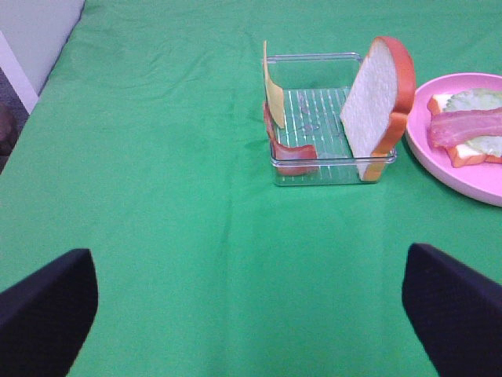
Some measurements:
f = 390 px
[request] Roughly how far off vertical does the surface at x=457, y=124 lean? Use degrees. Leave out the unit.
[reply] 85
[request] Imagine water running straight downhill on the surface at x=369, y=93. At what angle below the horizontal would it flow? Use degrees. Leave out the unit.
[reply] 83
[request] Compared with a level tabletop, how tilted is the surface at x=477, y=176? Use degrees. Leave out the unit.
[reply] 1
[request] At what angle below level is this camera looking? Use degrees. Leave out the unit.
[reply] 53
